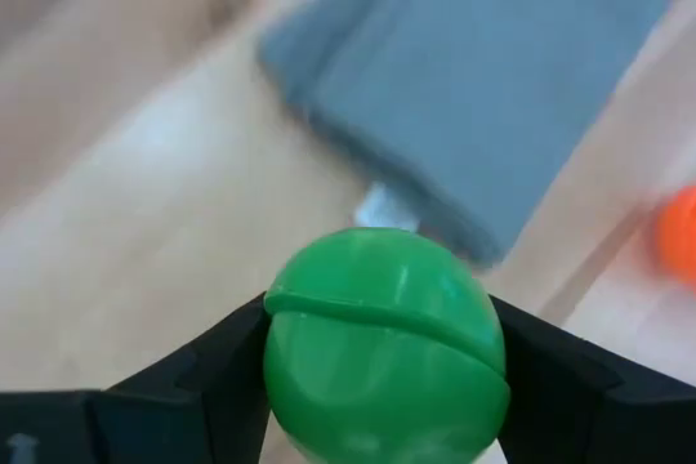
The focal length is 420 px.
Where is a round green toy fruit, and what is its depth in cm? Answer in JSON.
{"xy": [388, 392], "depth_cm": 6.5}
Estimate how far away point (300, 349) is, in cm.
7.2
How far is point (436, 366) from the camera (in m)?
0.065
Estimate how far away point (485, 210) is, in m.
0.159
